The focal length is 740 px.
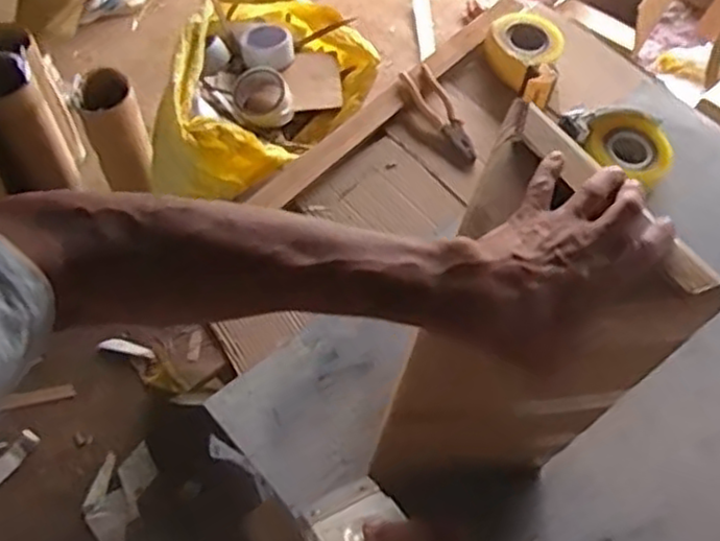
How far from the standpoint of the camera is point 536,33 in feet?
4.142

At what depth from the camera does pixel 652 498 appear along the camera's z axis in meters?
0.883

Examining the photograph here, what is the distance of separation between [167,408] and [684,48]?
1.997m

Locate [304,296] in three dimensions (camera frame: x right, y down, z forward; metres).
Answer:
(-0.031, 0.014, 0.414)

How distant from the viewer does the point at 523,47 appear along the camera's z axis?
1253 millimetres

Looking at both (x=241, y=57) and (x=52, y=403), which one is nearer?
(x=241, y=57)

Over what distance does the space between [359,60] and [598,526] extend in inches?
33.03

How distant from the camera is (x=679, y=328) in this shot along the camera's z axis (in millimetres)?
549

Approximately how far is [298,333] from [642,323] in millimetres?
531

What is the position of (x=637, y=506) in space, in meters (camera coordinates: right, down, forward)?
(0.330, 0.280, 0.880)

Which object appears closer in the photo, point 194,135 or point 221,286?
point 221,286

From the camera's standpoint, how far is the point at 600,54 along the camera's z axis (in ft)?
4.305

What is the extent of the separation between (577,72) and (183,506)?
114.7 centimetres

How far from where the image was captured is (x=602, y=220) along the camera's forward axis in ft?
1.589

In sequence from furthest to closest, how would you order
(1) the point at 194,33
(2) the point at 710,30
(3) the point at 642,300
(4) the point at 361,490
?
1. (2) the point at 710,30
2. (1) the point at 194,33
3. (4) the point at 361,490
4. (3) the point at 642,300

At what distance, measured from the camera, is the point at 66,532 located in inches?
59.23

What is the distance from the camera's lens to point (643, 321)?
0.524 metres

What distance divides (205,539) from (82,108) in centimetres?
94.2

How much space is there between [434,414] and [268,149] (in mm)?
620

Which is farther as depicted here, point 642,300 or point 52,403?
point 52,403

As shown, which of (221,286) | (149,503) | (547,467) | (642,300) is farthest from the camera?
(149,503)

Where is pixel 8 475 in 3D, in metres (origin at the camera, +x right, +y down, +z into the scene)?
(-0.737, 0.430, 1.551)

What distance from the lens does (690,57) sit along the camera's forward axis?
243.6 cm
